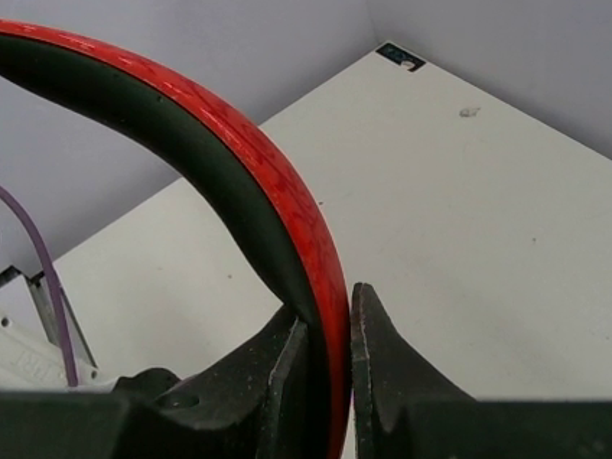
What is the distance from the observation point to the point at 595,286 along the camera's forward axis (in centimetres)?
62.2

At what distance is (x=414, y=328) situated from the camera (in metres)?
0.662

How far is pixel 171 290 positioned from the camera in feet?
2.688

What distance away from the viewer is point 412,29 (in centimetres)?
96.3

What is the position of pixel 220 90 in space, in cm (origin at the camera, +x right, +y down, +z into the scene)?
(-14.2, -23.3, 96.4)

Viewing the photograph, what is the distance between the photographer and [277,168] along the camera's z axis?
0.116 meters

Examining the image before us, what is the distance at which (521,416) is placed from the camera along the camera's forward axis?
32 millimetres

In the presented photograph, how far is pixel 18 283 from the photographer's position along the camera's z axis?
36.22 inches

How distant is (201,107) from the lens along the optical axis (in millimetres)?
112

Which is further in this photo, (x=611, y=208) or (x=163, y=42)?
(x=163, y=42)

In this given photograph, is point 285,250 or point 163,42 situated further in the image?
point 163,42

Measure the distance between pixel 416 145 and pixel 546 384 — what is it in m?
0.418

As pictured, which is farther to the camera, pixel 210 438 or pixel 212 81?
pixel 212 81

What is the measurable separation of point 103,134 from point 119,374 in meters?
0.371

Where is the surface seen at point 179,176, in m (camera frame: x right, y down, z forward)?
(-0.218, -0.092, 1.013)

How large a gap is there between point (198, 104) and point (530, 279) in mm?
620

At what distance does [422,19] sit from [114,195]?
58.8cm

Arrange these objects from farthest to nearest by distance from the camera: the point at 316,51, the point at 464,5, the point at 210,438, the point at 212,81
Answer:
the point at 316,51 → the point at 212,81 → the point at 464,5 → the point at 210,438

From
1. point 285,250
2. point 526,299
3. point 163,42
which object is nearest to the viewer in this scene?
point 285,250

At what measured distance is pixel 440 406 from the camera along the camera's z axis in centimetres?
3.3

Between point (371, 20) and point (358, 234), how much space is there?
0.483m

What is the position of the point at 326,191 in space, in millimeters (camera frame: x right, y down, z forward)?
(33, -57, 851)

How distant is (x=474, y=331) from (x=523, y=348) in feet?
0.190
